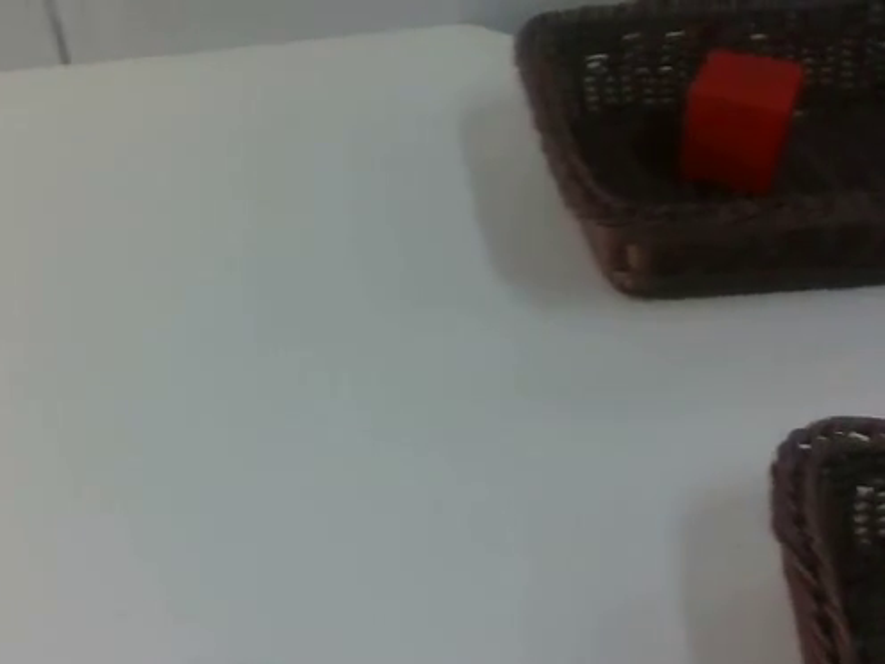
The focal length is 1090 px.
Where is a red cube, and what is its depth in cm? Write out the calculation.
Position in the image: (741, 120)
Edge pixels: (719, 185), (752, 56)
Size in pixels = sqrt((752 - 719)**2 + (185 - 56)**2) = 133 px
Real size ~ 6.7 cm
Depth = focal length * real size / size in pixels = 1090 * 6.7 / 133 = 54.9 cm
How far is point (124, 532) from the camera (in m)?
0.49
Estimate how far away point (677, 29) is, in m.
0.61
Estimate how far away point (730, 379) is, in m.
0.53
